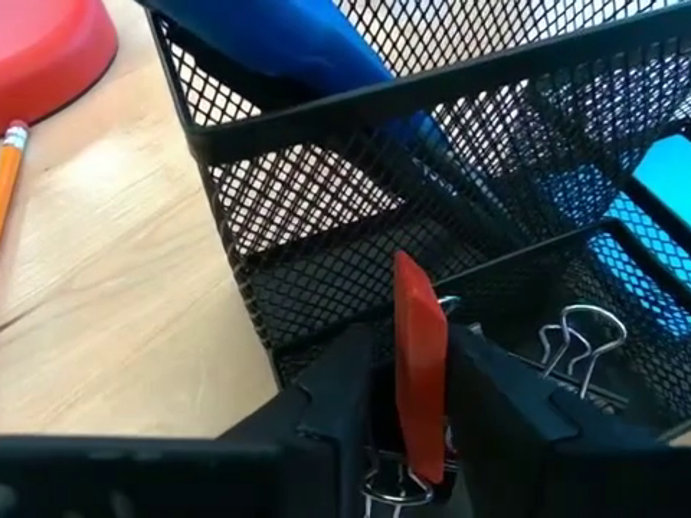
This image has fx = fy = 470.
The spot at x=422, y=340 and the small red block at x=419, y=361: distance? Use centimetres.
0.4 centimetres
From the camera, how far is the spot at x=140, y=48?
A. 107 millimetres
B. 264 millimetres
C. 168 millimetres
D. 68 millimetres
B. 264 millimetres
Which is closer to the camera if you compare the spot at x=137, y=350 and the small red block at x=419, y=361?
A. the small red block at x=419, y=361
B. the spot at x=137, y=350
A. the small red block at x=419, y=361
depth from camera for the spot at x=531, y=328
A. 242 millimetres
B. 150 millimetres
B. 150 millimetres
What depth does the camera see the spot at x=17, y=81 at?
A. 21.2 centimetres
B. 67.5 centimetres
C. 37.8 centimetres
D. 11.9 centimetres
A. 21.2 centimetres
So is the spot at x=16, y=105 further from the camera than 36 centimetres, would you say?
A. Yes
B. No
B. No
